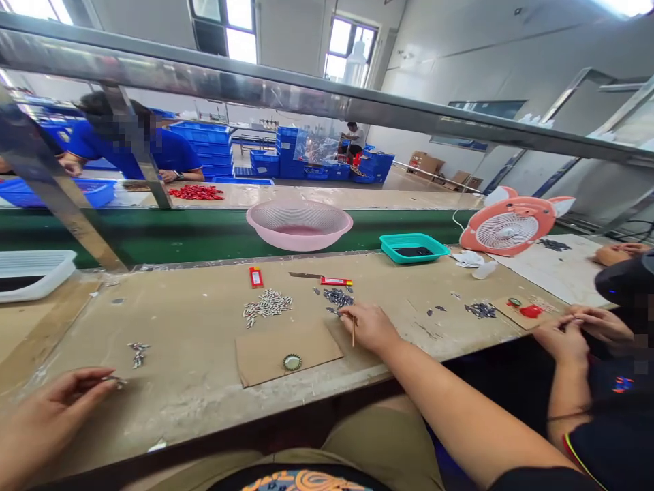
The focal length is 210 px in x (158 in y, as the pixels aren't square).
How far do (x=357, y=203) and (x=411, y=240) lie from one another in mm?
495

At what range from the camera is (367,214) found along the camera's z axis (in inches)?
41.36

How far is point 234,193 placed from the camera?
1040 mm

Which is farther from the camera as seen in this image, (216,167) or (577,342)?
(216,167)

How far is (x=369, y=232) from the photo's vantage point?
0.889 m

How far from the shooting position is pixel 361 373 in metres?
0.366

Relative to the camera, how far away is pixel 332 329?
0.434 m

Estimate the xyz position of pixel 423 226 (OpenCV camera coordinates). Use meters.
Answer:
(0.460, -0.122, 1.018)

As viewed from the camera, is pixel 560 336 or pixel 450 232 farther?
pixel 450 232

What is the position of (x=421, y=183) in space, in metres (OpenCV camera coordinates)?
(2.279, -1.986, 5.190)

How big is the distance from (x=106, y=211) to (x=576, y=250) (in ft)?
6.481

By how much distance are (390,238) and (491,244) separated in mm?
414

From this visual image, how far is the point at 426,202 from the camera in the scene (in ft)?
4.425

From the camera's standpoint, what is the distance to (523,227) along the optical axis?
0.750m

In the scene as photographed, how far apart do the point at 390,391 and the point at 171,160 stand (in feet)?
5.023

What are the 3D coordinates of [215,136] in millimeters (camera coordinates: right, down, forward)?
(-893, -1157, 1750)

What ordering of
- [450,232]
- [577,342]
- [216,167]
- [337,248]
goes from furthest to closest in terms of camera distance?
[216,167], [450,232], [337,248], [577,342]

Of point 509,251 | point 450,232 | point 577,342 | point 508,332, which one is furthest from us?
point 450,232

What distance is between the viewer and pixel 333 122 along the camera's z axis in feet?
13.435

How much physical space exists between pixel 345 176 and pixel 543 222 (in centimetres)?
323.7

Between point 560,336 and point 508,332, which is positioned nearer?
point 560,336

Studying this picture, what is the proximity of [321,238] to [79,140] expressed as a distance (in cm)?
111.0

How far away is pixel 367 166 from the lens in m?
3.993
